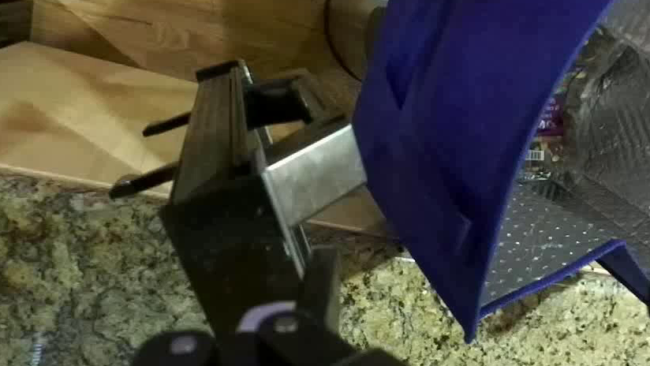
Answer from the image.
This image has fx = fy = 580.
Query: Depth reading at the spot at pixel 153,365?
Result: 10.3 cm
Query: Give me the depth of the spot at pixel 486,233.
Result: 34.4 cm
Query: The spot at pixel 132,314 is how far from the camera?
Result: 49.2 cm
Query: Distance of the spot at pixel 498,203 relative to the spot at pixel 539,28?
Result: 10.5 cm
